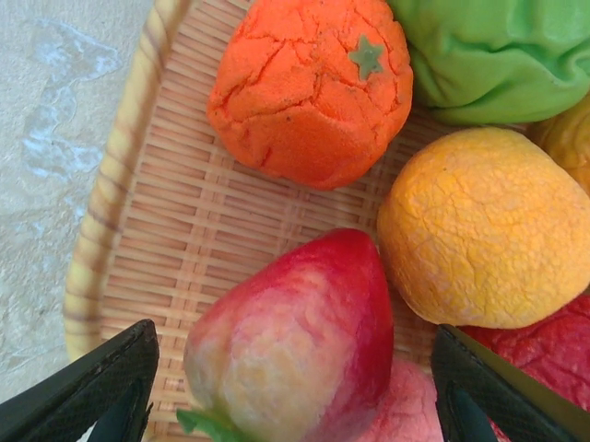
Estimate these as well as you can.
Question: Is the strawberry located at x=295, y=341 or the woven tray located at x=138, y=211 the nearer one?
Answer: The strawberry

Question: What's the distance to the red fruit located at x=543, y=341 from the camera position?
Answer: Roughly 10.1 centimeters

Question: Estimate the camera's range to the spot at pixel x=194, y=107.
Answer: Roughly 12.6 centimeters

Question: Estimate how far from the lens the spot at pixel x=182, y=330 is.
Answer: Roughly 12.5 centimeters

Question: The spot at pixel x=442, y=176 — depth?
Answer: Roughly 10.1 centimeters

